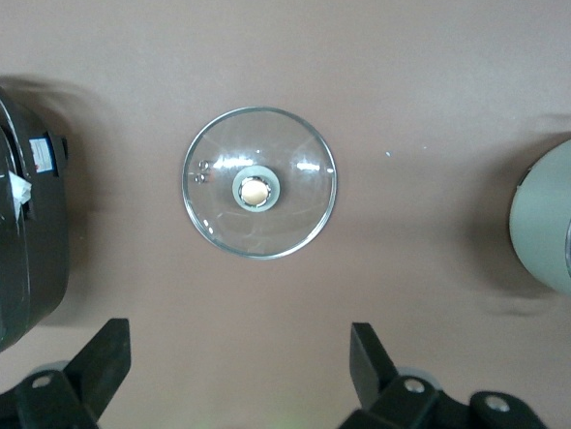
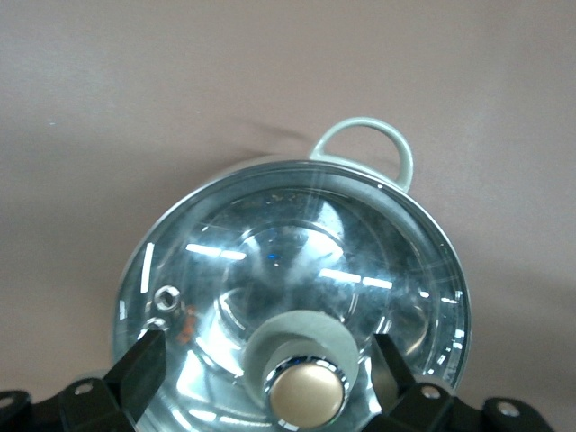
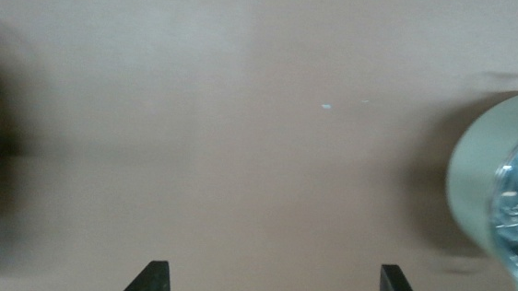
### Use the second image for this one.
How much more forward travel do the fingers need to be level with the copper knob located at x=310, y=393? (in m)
0.007 meters.

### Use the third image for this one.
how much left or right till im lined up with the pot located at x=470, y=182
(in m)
Right by 0.231 meters.

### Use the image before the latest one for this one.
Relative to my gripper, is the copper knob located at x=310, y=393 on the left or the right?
Right.

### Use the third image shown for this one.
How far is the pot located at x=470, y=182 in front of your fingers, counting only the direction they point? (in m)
0.293 meters.

